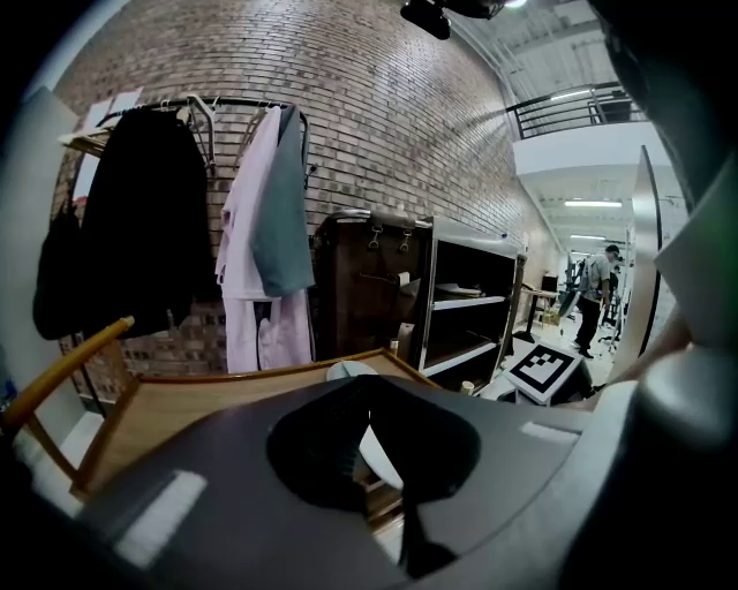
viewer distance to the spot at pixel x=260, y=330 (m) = 0.46
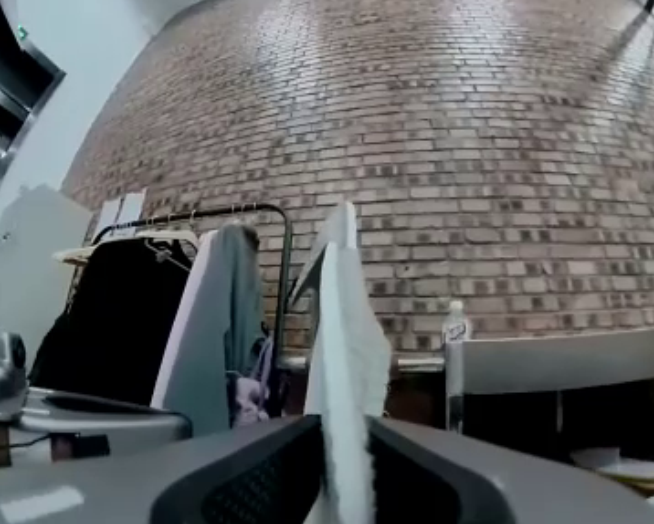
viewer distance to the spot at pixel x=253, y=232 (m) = 0.80
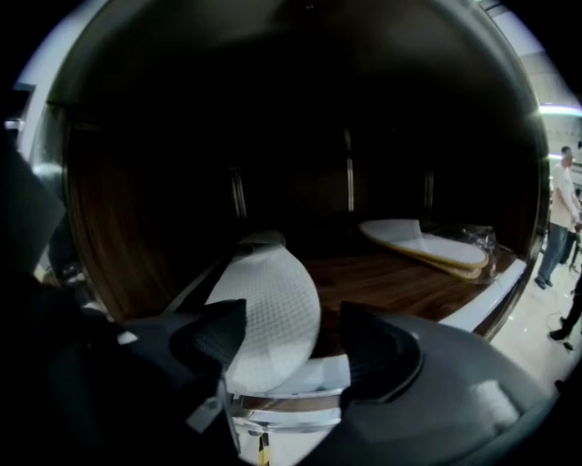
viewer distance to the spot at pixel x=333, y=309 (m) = 0.13
